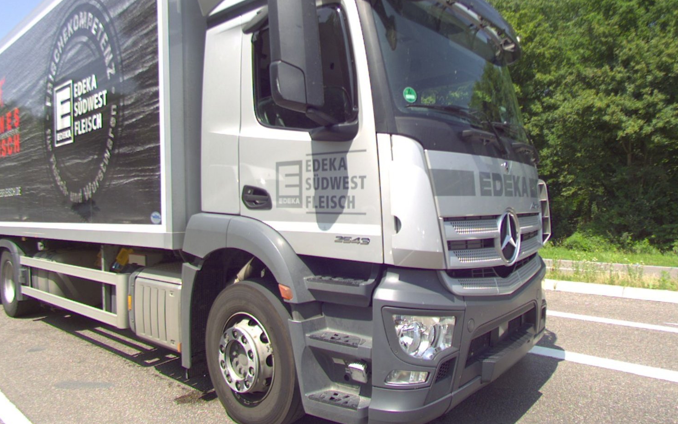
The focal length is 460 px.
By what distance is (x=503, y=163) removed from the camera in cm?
279

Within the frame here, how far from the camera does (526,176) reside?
3.06 meters

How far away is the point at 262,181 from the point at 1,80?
555 cm

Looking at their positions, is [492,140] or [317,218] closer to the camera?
[317,218]

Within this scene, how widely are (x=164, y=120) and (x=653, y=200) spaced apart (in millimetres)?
22583

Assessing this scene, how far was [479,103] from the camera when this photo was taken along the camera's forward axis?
107 inches

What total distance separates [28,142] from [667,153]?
2423 cm

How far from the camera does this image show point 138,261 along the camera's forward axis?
16.2 feet

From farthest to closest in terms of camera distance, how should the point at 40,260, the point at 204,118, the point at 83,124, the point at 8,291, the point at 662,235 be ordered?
1. the point at 662,235
2. the point at 8,291
3. the point at 40,260
4. the point at 83,124
5. the point at 204,118

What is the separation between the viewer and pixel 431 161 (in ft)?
7.74

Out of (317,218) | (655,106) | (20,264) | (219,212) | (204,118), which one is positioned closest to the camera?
(317,218)

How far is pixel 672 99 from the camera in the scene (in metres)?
18.7

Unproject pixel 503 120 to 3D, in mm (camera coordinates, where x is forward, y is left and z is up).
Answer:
(2940, -1070, 575)

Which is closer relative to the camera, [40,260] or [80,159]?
[80,159]

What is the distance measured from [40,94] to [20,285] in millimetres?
2482

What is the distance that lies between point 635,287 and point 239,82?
6869 mm

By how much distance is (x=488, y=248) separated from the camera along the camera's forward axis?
2.64 m

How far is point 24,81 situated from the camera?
227 inches

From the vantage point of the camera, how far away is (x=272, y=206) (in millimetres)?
2938

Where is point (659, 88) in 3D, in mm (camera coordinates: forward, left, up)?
(18245, -13083, 4873)

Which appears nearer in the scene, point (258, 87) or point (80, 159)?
point (258, 87)

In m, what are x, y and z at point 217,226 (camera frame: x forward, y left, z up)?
(3.10, 0.82, -0.09)

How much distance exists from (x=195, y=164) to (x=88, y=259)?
3.13 m
